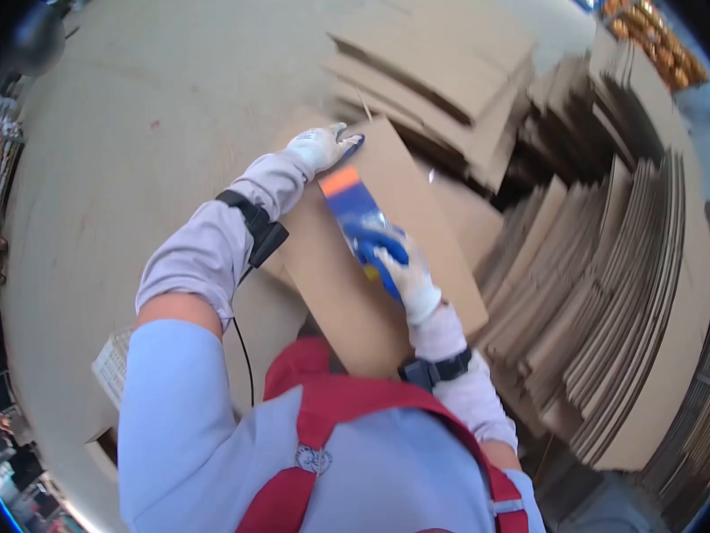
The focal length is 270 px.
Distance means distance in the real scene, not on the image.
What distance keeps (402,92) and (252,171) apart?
1.899ft

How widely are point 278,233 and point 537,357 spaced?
54.3 centimetres

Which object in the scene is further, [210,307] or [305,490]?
[210,307]

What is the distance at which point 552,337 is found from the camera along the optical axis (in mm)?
450

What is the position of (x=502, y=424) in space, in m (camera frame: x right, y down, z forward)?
(0.203, 0.212, 0.286)

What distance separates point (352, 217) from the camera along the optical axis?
0.349 m

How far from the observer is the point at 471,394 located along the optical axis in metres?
0.308

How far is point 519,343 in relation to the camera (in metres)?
0.550

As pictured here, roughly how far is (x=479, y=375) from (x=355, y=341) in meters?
0.205

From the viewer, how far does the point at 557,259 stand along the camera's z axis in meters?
0.619

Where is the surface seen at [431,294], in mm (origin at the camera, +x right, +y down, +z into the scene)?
(94, 34, 326)

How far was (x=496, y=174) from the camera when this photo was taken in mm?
837

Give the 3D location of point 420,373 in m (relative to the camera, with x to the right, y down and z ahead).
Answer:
(0.083, 0.135, 0.322)

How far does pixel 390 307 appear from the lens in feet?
1.402

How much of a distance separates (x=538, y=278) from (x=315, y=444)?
29.33 inches

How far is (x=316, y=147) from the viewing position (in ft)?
1.206

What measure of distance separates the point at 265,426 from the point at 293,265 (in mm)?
319

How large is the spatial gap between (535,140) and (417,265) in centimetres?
81.1

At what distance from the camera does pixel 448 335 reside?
32.7 cm
